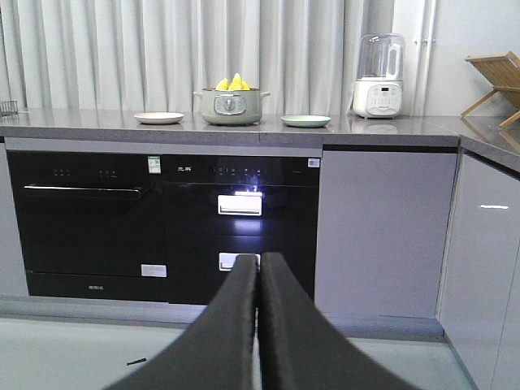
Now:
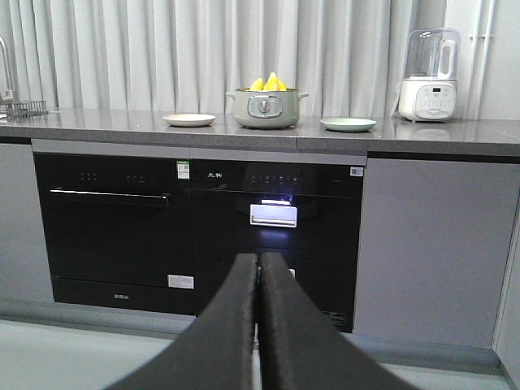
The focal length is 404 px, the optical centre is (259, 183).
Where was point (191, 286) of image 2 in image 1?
[164, 274]
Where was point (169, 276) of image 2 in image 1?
[142, 266]
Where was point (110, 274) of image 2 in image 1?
[84, 266]
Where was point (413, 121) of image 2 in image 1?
[366, 118]
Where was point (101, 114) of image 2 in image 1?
[71, 113]
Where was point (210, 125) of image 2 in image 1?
[179, 123]
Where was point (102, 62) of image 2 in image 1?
[71, 63]
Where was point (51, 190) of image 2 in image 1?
[25, 186]
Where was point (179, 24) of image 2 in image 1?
[147, 27]
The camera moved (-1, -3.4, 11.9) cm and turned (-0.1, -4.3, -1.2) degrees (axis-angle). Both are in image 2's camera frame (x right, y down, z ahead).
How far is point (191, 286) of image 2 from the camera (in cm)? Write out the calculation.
Same point in image 1: (164, 274)
Lens distortion: small
Without the rotation = (164, 274) rotated by (0.1, 4.3, 1.2) degrees = (194, 270)
Shift in y = 270 - 286 = -16 px
Pixels from centre = 270 - 183 = 87 px
Depth = (focal length * move down - pixels from centre * move ahead) / shift = (404 * (-3.4) - 87 * 11.9) / (-16) = (-1373.6 - 1035.3) / (-16) = -2408.9 / (-16) = 150.6 cm
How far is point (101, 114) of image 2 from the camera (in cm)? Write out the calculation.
Same point in image 1: (71, 113)
Lens distortion: small
Without the rotation = (71, 113) rotated by (0.1, 4.3, 1.2) degrees = (108, 111)
Shift in x = 108 - 101 = 7 px, too small to triangulate
Depth by eye ~ 184.9 cm
